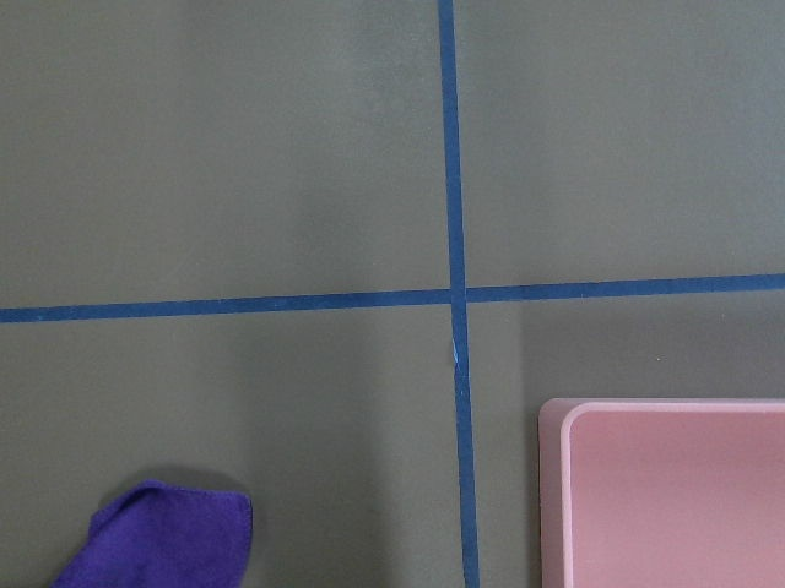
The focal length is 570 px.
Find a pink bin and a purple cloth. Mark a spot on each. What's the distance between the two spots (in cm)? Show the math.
Pink bin: at (664, 490), depth ≈ 35.9 cm
Purple cloth: at (164, 535), depth ≈ 38.1 cm
Offset across the image ≈ 32.7 cm
Depth offset = 38.1 − 35.9 = 2.2 cm
Straight-line distance = √(offset across the image² + depth offset²) = √(32.7² + 2.2²) = 32.8 cm
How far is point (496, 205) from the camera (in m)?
0.38
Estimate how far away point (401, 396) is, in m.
0.38
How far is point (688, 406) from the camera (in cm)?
26.6
